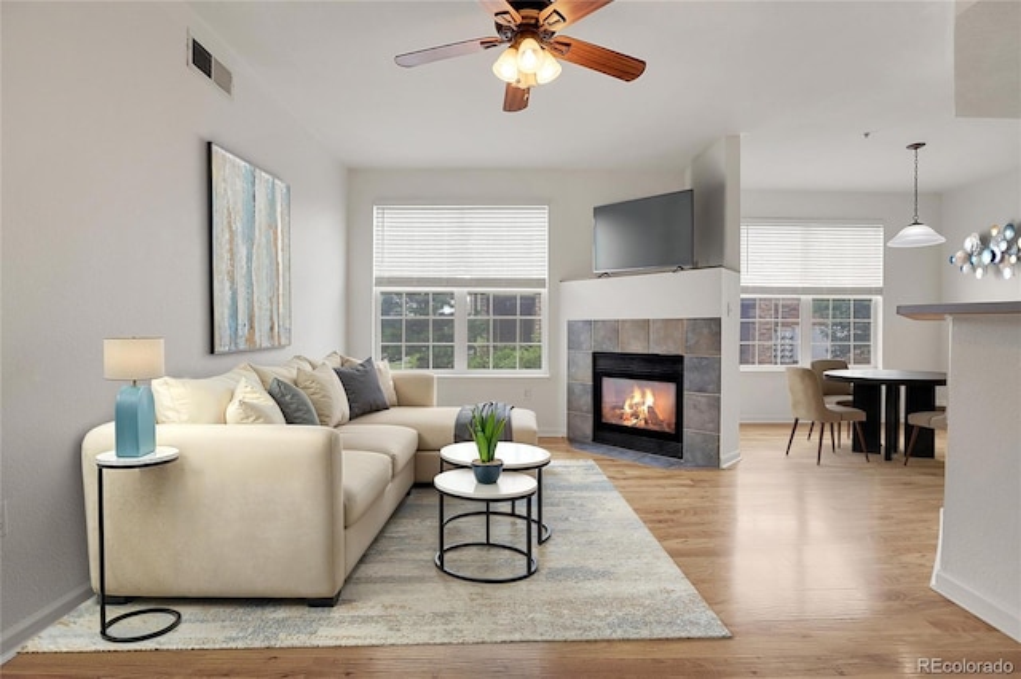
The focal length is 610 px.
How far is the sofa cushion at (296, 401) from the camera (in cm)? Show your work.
Opposite edges: (277, 377), (306, 425)
True size: about 29.1 cm
Size in the image = sqrt((306 - 277)^2 + (425 - 377)^2) = 56 px
Depth = focal length * true size / size in the image = 610 * 29.1 / 56 = 317.0 cm
